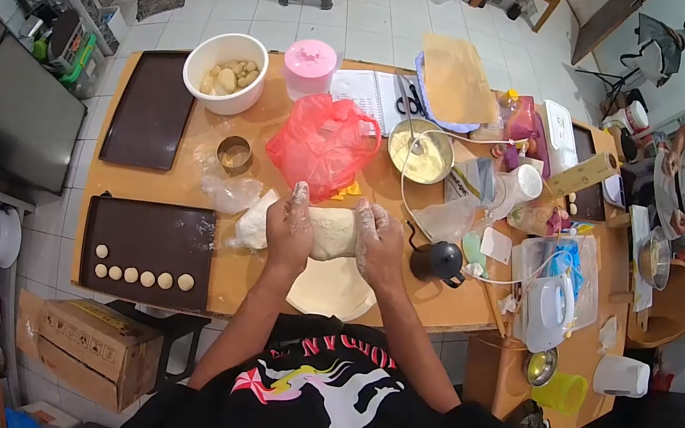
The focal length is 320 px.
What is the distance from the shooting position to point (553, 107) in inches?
32.70

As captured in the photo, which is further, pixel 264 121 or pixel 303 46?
pixel 264 121

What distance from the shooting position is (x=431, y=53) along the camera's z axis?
2.655 ft

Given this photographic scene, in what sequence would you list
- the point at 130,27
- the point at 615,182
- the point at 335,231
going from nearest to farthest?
the point at 335,231 < the point at 615,182 < the point at 130,27

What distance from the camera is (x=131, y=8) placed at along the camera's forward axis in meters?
1.512

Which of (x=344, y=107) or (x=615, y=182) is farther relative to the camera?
(x=615, y=182)

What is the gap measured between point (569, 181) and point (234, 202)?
876 millimetres

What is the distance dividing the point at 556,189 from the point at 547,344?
0.426 m

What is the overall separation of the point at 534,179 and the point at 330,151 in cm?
51.9

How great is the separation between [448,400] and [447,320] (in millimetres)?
396

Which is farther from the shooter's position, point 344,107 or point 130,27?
point 130,27

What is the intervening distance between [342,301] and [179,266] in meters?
0.382

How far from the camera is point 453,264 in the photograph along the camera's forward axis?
0.639m

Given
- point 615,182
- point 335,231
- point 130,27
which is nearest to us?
point 335,231

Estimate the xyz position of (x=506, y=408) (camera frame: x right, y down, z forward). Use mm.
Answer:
(493, 572, 709)

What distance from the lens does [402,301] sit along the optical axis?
39.8 centimetres

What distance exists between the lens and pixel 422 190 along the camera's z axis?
781 mm

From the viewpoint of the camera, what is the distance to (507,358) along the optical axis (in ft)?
2.401

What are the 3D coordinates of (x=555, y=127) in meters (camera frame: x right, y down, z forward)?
(0.683, -0.268, 0.813)

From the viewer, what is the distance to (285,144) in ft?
2.224

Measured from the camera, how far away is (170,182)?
2.285 feet

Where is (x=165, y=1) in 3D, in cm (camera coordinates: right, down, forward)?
(-120.9, -148.2, 157.1)

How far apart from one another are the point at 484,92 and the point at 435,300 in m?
0.587
